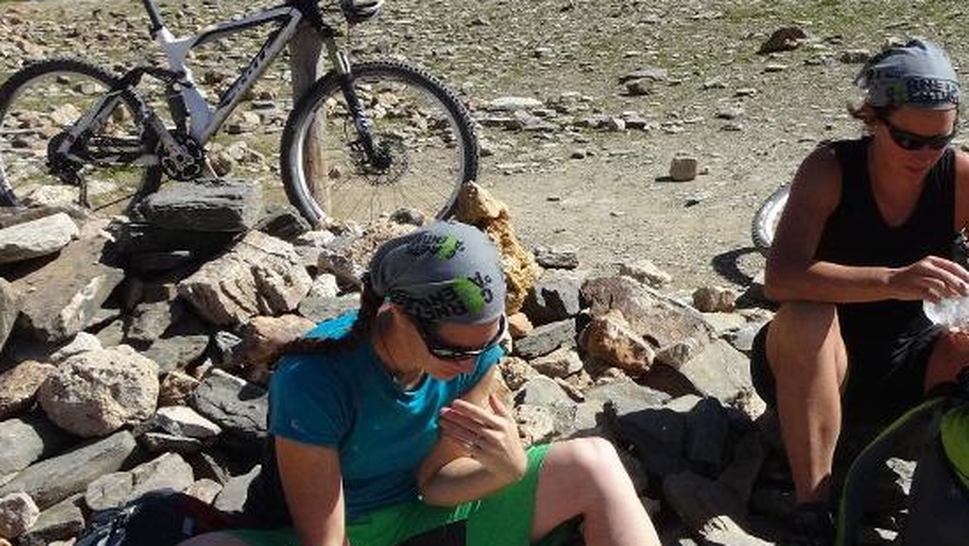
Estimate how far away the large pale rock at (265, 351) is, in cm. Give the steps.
Edge pixels: (299, 315), (241, 375)
Physical span ≈ 39.2 cm
Span in the image = √((299 − 241)² + (375 − 315)²) = 83 px
Focal length ≈ 1230 px
Distance from the camera = focal length × physical span ÷ span in the image = 1230 × 39.2 ÷ 83 = 580.9 cm
